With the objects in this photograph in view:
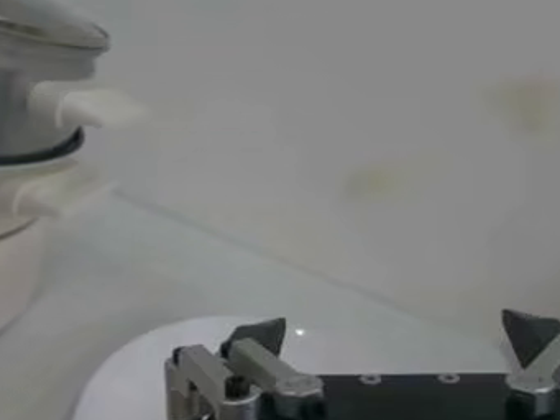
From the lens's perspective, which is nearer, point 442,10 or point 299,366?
point 299,366

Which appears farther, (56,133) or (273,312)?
(273,312)

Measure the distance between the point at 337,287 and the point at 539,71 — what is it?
1.235 feet

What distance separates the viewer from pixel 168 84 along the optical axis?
0.71 m

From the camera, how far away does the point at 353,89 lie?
0.66 metres

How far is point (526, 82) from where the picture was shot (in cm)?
62.3

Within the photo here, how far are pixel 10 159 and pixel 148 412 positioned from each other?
0.608 feet

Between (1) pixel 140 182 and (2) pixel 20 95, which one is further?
(1) pixel 140 182

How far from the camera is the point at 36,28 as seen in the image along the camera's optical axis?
32.5 centimetres

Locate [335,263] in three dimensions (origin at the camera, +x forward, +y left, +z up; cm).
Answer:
(72.4, -7.6, -7.1)

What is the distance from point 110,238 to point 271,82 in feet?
0.86

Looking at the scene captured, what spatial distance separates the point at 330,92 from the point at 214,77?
147mm

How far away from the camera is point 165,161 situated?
0.73 metres

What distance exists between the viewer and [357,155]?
68.3cm

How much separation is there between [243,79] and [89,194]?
0.35 metres

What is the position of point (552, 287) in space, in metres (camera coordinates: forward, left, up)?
(0.680, -0.365, -0.106)

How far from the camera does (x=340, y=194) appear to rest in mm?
699

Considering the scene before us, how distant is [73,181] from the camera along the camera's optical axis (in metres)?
0.38

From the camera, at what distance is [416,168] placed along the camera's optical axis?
67.3cm

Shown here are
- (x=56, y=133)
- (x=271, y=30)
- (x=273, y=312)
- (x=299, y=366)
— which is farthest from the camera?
(x=271, y=30)

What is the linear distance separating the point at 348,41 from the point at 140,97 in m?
0.27

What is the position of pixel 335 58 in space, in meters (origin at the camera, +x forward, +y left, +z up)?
(0.660, -0.070, 0.186)

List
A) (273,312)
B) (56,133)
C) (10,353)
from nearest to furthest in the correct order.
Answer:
(56,133)
(10,353)
(273,312)
